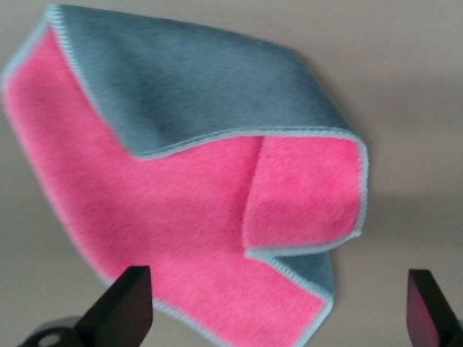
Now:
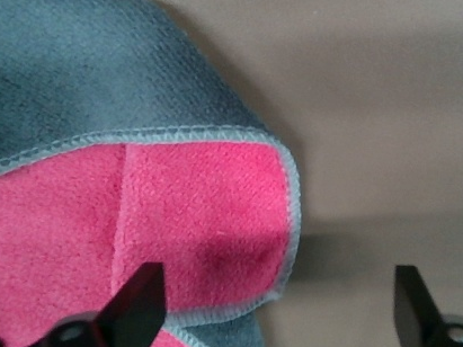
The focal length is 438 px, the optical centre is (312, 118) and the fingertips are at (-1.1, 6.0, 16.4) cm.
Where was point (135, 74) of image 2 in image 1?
[281, 94]
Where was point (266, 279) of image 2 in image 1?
[344, 230]
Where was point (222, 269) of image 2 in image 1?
[316, 221]
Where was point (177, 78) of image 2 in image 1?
[307, 98]
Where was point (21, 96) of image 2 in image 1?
[199, 102]
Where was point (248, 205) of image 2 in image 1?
[335, 181]
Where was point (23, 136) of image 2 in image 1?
[196, 128]
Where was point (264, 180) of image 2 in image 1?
[346, 165]
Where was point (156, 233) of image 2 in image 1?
[277, 195]
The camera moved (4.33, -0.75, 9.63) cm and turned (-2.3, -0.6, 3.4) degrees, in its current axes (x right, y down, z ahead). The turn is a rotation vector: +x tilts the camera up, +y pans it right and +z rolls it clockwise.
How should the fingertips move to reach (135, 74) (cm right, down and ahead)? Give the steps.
Match in image 1: (281, 94)
Lens distortion: small
With the camera's turn undone = (281, 94) rotated by (2.3, 0.6, -3.4) degrees = (284, 78)
Parallax in x = 284 - 135 = 149 px
Pixels from centre = 284 - 312 = -28 px
Depth = (focal length * move right - pixels from centre * move ahead) / parallax = (438 * 4.33 - (-28) * 9.63) / 149 = (1896.54 - (-269.64)) / 149 = 2166.18 / 149 = 14.5 cm
Right of the camera = (x - centre x) * depth / focal length = (135 - 312) * 14.5 / 438 = -5.9 cm
Down from the camera = (y - centre y) * depth / focal length = (74 - 118) * 14.5 / 438 = -1.5 cm
Offset = (right, down, depth) - fingertips = (-5.9, -1.5, 14.5) - (-1.1, 6.0, 16.4) = (-4.8, -7.5, -1.9) cm
If I closed now, would that point be between the fingertips? no
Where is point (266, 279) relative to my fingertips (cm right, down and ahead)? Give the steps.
Match in image 1: (344, 230)
Lens distortion: small
With the camera's turn undone = (344, 230) rotated by (2.3, 0.6, -3.4) degrees = (354, 209)
Parallax in x = 354 - 266 = 88 px
Pixels from centre = 354 - 312 = 42 px
Depth = (focal length * move right - pixels from centre * move ahead) / parallax = (438 * 4.33 - 42 * 9.63) / 88 = (1896.54 - 404.46) / 88 = 1492.08 / 88 = 17.0 cm
Right of the camera = (x - centre x) * depth / focal length = (266 - 312) * 17.0 / 438 = -1.8 cm
Down from the camera = (y - centre y) * depth / focal length = (279 - 118) * 17.0 / 438 = 6.2 cm
Offset = (right, down, depth) - fingertips = (-1.8, 6.2, 17.0) - (-1.1, 6.0, 16.4) = (-0.7, 0.2, 0.6) cm
If I closed now, would that point be between the fingertips? maybe
